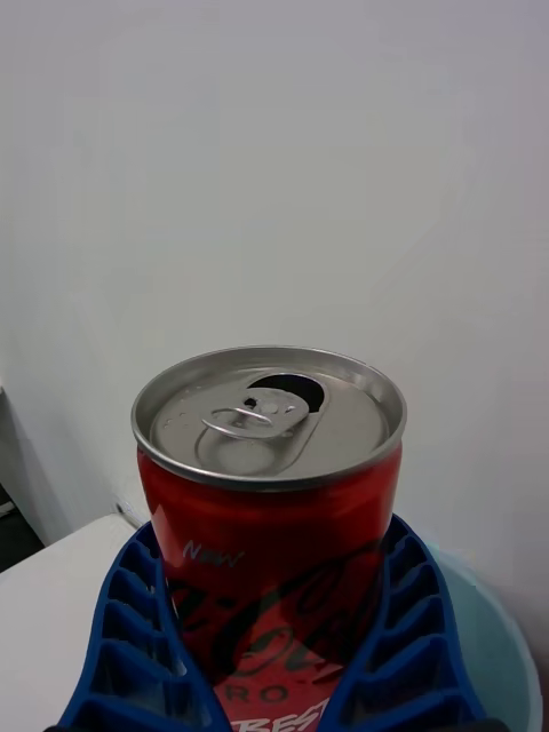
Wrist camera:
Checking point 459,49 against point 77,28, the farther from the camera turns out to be point 77,28.
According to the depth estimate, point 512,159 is 177 millimetres from the camera.
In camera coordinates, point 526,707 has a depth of 192 millimetres.
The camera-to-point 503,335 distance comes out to 203 millimetres.
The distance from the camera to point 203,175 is 321 millimetres.
